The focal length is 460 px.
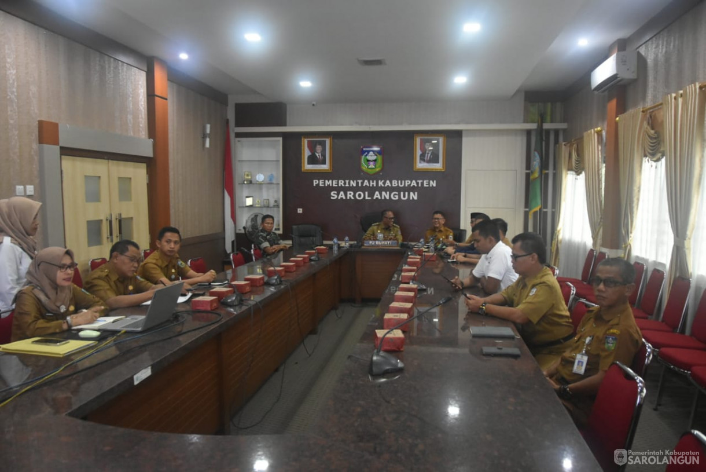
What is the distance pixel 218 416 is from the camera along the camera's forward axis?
254 centimetres

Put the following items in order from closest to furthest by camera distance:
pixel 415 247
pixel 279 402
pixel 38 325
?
pixel 38 325 < pixel 279 402 < pixel 415 247

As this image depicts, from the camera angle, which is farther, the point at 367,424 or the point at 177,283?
the point at 177,283

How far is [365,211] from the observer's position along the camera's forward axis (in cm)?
782

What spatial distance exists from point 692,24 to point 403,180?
4.48 m

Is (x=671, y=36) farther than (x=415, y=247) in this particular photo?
No

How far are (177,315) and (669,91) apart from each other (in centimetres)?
442

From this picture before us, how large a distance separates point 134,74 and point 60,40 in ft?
3.48

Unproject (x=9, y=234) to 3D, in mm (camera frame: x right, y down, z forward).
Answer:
(-2491, -13, 3311)

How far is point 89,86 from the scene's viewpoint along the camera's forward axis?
477cm

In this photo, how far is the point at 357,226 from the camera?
25.8 ft

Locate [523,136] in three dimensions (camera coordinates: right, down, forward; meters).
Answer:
(2.74, -1.59, 7.34)

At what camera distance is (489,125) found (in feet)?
23.5

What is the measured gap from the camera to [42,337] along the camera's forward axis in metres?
1.95

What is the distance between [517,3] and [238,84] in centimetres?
470

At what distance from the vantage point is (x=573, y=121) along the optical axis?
677cm

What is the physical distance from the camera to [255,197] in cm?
800

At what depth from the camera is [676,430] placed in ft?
9.04

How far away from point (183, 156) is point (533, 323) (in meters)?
5.61

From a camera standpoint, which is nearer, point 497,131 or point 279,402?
point 279,402

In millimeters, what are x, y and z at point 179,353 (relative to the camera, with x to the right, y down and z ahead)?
(-729, 494, 1920)

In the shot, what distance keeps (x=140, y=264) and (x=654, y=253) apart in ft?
14.6

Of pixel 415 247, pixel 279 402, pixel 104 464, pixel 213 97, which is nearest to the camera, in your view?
pixel 104 464
